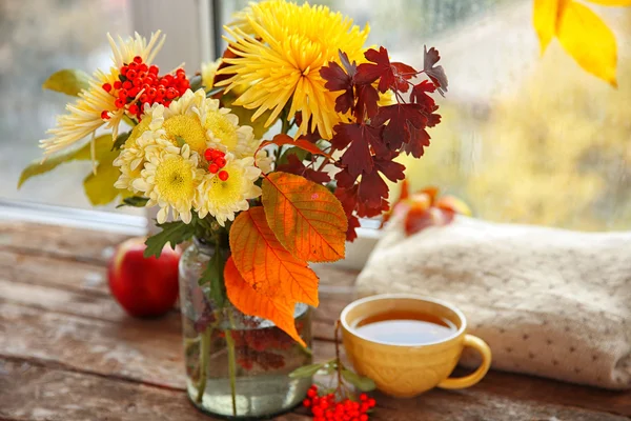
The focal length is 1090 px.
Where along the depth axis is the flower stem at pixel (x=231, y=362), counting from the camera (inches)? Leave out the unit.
33.6
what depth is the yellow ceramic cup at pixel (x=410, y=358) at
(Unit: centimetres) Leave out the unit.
85.4
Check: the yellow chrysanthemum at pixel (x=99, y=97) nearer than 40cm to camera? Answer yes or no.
No
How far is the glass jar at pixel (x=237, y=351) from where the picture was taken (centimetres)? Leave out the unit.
85.5
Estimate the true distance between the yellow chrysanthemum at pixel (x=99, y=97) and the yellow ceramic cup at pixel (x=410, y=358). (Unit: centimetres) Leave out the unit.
31.1
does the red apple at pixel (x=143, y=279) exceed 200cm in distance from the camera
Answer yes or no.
No
